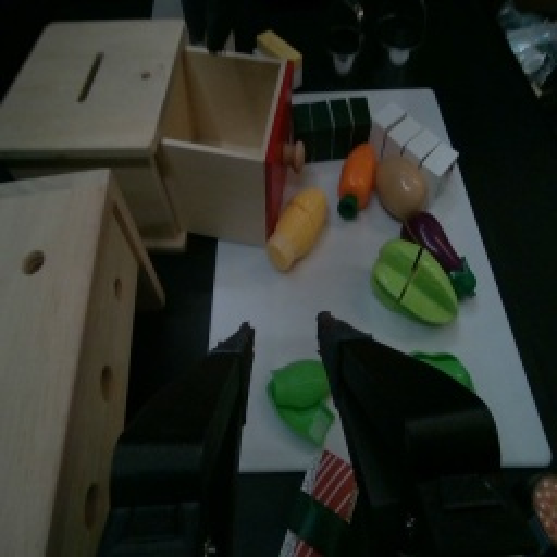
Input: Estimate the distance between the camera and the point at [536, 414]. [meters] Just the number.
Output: 0.268
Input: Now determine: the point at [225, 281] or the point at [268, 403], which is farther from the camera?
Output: point at [225, 281]
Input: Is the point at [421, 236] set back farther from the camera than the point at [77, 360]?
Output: yes
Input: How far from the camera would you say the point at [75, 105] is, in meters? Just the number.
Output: 0.292
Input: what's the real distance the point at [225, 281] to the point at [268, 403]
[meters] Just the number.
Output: 0.099
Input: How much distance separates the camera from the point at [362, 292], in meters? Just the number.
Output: 0.316
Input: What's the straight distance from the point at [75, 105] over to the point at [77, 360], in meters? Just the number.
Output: 0.199
